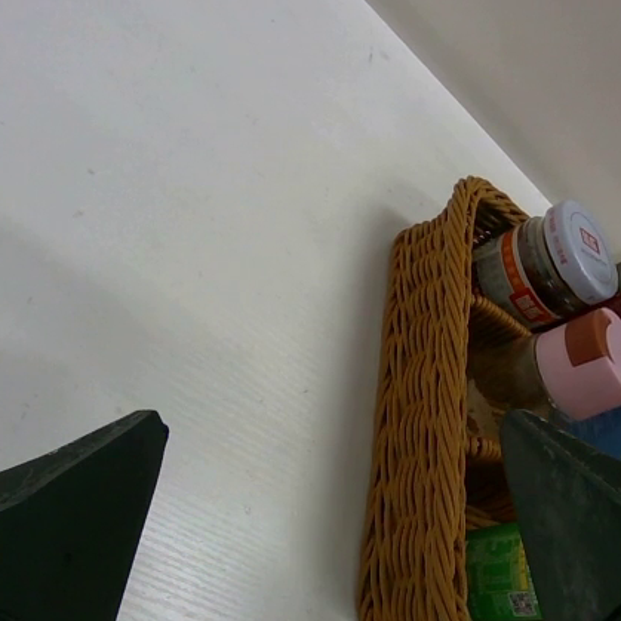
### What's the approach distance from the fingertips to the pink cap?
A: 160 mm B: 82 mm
B

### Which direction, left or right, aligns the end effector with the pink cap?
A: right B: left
A

